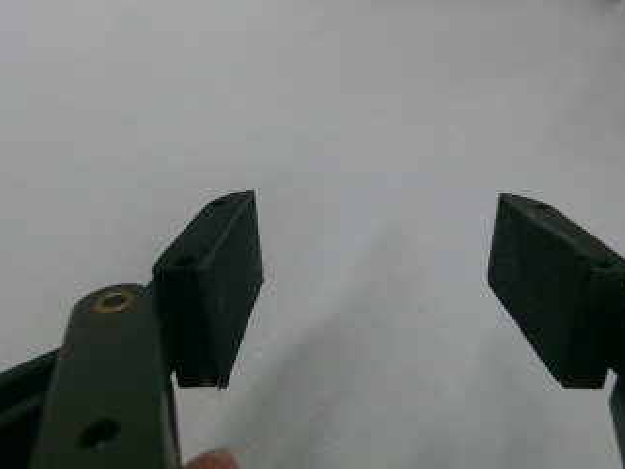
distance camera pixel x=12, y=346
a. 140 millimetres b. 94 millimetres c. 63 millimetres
a. 140 millimetres
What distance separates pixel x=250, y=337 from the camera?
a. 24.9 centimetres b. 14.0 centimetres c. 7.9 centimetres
b. 14.0 centimetres
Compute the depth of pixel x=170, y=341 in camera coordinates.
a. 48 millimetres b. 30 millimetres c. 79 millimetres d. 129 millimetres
c. 79 millimetres
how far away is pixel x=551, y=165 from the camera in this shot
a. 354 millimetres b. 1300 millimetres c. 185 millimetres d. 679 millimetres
c. 185 millimetres
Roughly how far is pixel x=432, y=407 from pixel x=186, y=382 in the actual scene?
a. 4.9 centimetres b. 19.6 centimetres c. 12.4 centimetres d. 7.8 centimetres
d. 7.8 centimetres
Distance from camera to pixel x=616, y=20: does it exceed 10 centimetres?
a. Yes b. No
a. Yes
